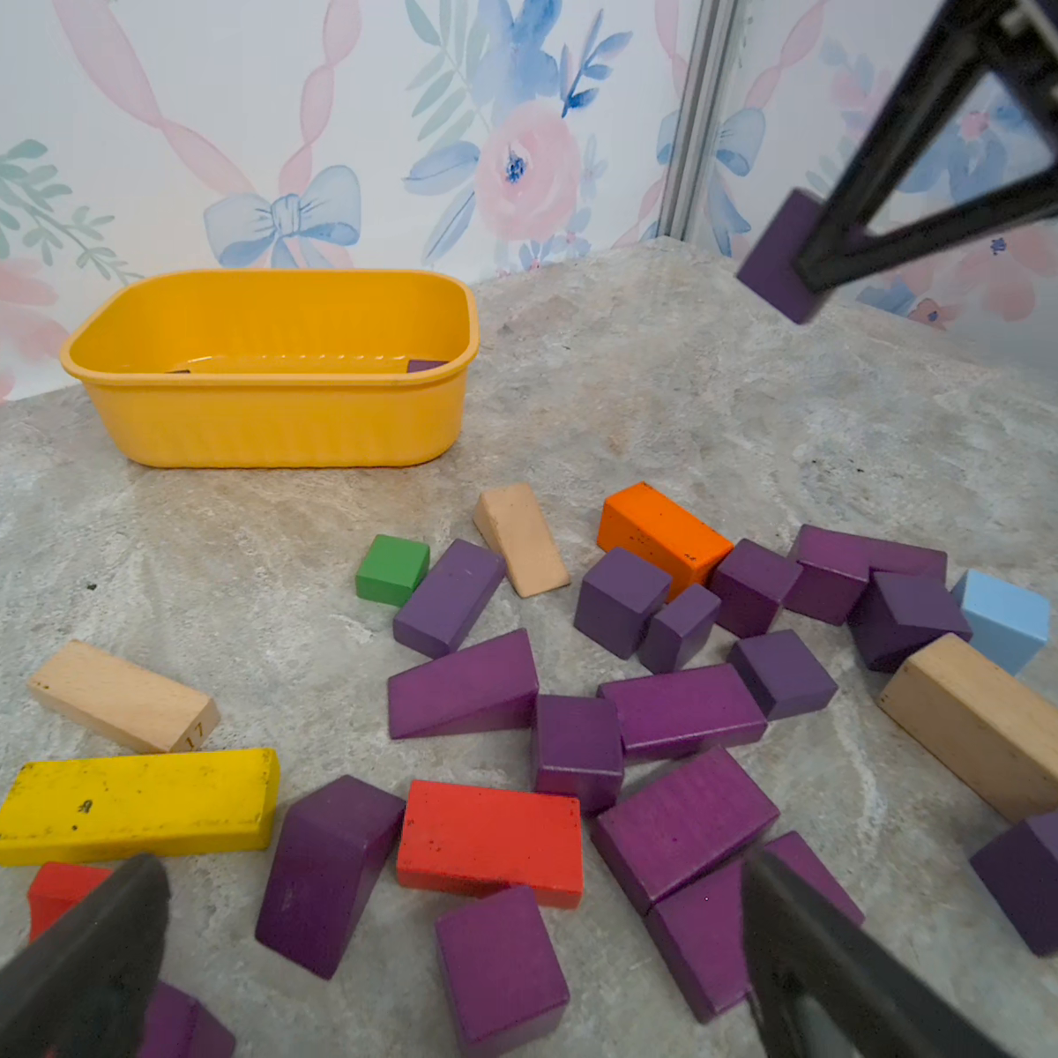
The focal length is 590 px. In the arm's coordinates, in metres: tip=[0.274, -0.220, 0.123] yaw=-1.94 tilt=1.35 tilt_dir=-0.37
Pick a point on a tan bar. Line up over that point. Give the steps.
Tan bar: at (121, 697)
Where the gripper would land: (459, 1030)
Gap right in the picture: about -0.134 m
Gap up in the picture: about 0.103 m
Picture right, in the arm's axes = (cos(yaw), sin(yaw)) = (cos(-1.94), sin(-1.94)) = (-0.361, -0.933)
Picture up, in the arm's axes = (-sin(yaw), cos(yaw)) = (0.933, -0.361)
Move = gap right * picture right + gap up * picture up = -0.134 * (-0.361, -0.933) + 0.103 * (0.933, -0.361) = (0.144, 0.088) m
Goal = tip + move = (0.274, -0.220) + (0.144, 0.088) = (0.418, -0.132) m
Length of the move = sqrt(0.144^2 + 0.088^2) = 0.169 m
Lined up before moving (within 0.02 m)? 0.169 >= 0.02, so no
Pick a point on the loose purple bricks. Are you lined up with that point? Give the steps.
Loose purple bricks: at (328, 871)
Where the gripper would land: (459, 1030)
Gap right in the picture: about -0.041 m
Gap up in the picture: about 0.039 m
Picture right, in the arm's axes = (cos(yaw), sin(yaw)) = (cos(-1.94), sin(-1.94)) = (-0.361, -0.933)
Picture up, in the arm's axes = (-sin(yaw), cos(yaw)) = (0.933, -0.361)
Move = gap right * picture right + gap up * picture up = -0.041 * (-0.361, -0.933) + 0.039 * (0.933, -0.361) = (0.051, 0.024) m
Goal = tip + move = (0.274, -0.220) + (0.051, 0.024) = (0.325, -0.196) m
Length of the move = sqrt(0.051^2 + 0.024^2) = 0.056 m
Lined up (within 0.02 m)? 0.056 >= 0.02, so no
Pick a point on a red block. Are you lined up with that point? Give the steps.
Red block: at (487, 838)
Where the gripper would land: (459, 1030)
Gap right in the picture: about 0.009 m
Gap up in the picture: about 0.052 m
Picture right, in the arm's axes = (cos(yaw), sin(yaw)) = (cos(-1.94), sin(-1.94)) = (-0.361, -0.933)
Picture up, in the arm's axes = (-sin(yaw), cos(yaw)) = (0.933, -0.361)
Move = gap right * picture right + gap up * picture up = 0.009 * (-0.361, -0.933) + 0.052 * (0.933, -0.361) = (0.045, -0.027) m
Goal = tip + move = (0.274, -0.220) + (0.045, -0.027) = (0.319, -0.247) m
Length of the move = sqrt(0.045^2 + (-0.027)^2) = 0.052 m
Lined up (within 0.02 m)? 0.052 >= 0.02, so no
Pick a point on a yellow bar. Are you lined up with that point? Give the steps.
Yellow bar: at (134, 805)
Where the gripper would land: (459, 1030)
Gap right in the picture: about -0.112 m
Gap up in the picture: about 0.062 m
Picture right, in the arm's axes = (cos(yaw), sin(yaw)) = (cos(-1.94), sin(-1.94)) = (-0.361, -0.933)
Picture up, in the arm's axes = (-sin(yaw), cos(yaw)) = (0.933, -0.361)
Move = gap right * picture right + gap up * picture up = -0.112 * (-0.361, -0.933) + 0.062 * (0.933, -0.361) = (0.098, 0.082) m
Goal = tip + move = (0.274, -0.220) + (0.098, 0.082) = (0.372, -0.138) m
Length of the move = sqrt(0.098^2 + 0.082^2) = 0.128 m
Lined up (within 0.02 m)? 0.128 >= 0.02, so no
